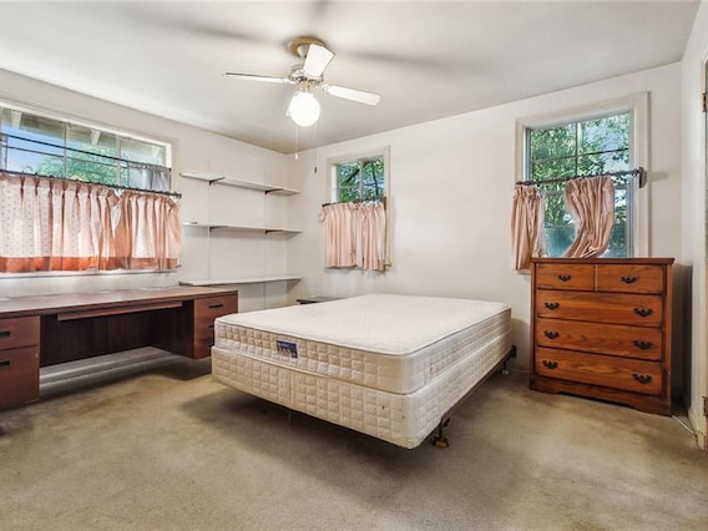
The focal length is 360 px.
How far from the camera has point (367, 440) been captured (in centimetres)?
206

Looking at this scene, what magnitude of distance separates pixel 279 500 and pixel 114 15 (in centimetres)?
289

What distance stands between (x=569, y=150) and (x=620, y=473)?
273 centimetres

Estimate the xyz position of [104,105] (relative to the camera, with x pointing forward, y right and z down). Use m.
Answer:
(3.32, -2.35, -1.51)

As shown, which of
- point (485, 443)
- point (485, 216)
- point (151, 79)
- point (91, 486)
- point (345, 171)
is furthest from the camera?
point (345, 171)

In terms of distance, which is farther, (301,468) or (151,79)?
(151,79)

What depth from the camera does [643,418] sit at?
2374 millimetres

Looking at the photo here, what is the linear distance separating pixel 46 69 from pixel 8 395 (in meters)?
2.44

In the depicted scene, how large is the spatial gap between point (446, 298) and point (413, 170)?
1.55 m

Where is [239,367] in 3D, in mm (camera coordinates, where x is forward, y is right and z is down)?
(2330, -752, 669)

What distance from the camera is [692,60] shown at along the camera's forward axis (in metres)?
2.41

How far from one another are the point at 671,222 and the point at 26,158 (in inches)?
206

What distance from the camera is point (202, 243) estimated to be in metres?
4.15

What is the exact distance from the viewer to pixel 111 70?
2800mm

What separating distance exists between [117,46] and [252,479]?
9.64ft

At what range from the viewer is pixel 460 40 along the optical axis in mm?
2454

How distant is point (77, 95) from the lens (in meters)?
3.16

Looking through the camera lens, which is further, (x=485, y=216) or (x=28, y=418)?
(x=485, y=216)

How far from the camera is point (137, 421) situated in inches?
89.9

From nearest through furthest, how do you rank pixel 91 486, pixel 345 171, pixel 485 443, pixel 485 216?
1. pixel 91 486
2. pixel 485 443
3. pixel 485 216
4. pixel 345 171

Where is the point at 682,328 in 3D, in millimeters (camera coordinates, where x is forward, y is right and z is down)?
(2714, 2492, 479)

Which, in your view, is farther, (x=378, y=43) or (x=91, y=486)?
(x=378, y=43)

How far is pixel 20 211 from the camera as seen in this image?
2765 millimetres
